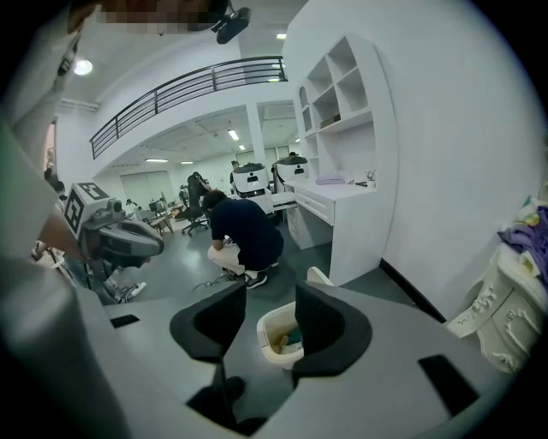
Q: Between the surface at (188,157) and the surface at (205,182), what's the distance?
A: Around 207 cm, point to point.
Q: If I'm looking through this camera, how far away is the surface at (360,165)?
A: Maybe 103 cm.
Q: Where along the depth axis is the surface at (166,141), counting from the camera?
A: Somewhere near 287 cm.
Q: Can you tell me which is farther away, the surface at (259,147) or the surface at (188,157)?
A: I'd go with the surface at (188,157).
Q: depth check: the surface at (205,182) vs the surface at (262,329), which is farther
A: Looks like the surface at (205,182).
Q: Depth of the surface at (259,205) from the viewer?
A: Roughly 206 cm.
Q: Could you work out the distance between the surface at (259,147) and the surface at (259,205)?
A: About 136 cm.
